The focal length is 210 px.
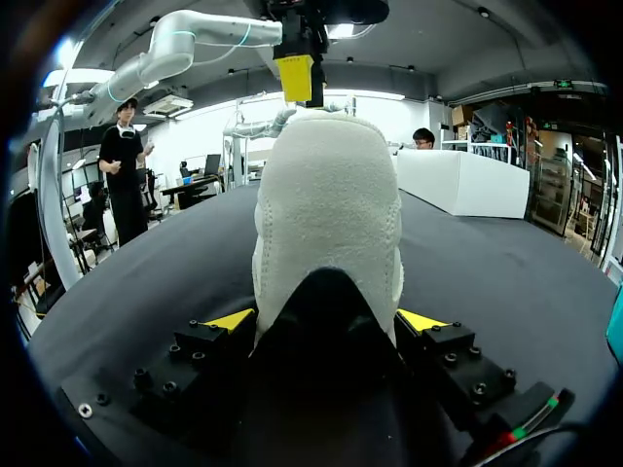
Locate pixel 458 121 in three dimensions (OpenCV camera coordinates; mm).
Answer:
(3026, -2713, 3380)

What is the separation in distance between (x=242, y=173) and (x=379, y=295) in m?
2.34

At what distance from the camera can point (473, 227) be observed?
0.32 m

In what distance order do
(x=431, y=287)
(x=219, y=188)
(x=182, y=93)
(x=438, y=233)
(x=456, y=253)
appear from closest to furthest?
(x=431, y=287), (x=456, y=253), (x=438, y=233), (x=219, y=188), (x=182, y=93)

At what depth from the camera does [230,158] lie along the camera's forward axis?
1.79 metres

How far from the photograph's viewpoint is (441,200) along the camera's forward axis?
0.42 m

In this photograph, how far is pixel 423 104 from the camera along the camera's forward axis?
386.3 cm

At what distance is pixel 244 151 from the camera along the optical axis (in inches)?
74.53

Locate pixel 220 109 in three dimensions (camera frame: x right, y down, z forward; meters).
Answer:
(-2.646, -3.266, 3.872)

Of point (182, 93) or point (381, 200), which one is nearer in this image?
point (381, 200)

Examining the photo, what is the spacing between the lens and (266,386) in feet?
0.26

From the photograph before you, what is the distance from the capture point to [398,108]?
12.993ft

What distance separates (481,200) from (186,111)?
5964 millimetres

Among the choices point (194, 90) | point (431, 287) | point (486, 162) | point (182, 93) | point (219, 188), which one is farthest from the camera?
point (194, 90)

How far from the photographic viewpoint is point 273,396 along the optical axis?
0.08 m

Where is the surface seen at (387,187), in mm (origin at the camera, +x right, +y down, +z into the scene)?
(25, -21, 78)

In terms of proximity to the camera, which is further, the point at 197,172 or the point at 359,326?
the point at 197,172

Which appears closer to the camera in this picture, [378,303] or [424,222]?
[378,303]

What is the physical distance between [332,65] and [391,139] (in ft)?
7.38

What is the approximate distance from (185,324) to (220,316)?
0.101 feet

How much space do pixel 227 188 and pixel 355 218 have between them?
2295mm

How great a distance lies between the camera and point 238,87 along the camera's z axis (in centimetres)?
345.6

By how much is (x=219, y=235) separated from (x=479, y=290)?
1.136 feet
